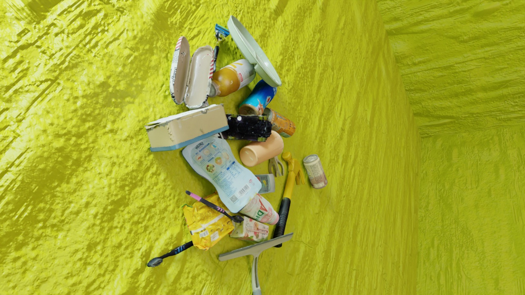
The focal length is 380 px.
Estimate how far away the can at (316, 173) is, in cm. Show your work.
Endpoints: (309, 155), (320, 188)
Real span ≈ 12.7 cm
Span in the image = √((320 - 309)² + (188 - 155)²) = 35 px
Distance = focal length × real span / span in the image = 380 × 12.7 / 35 = 137.9 cm
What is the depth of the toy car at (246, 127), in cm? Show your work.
Endpoints: (222, 131), (270, 134)
Real span ≈ 12.7 cm
Span in the image = √((270 - 222)² + (134 - 131)²) = 48 px
Distance = focal length × real span / span in the image = 380 × 12.7 / 48 = 100.5 cm
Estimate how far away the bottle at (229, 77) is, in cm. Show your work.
Endpoints: (208, 94), (255, 71)
Real span ≈ 13.3 cm
Span in the image = √((255 - 208)² + (94 - 71)²) = 52 px
Distance = focal length × real span / span in the image = 380 × 13.3 / 52 = 97.2 cm
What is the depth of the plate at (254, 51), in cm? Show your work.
Endpoints: (228, 20), (278, 86)
Real span ≈ 22.7 cm
Span in the image = √((278 - 228)² + (86 - 20)²) = 83 px
Distance = focal length × real span / span in the image = 380 × 22.7 / 83 = 103.9 cm
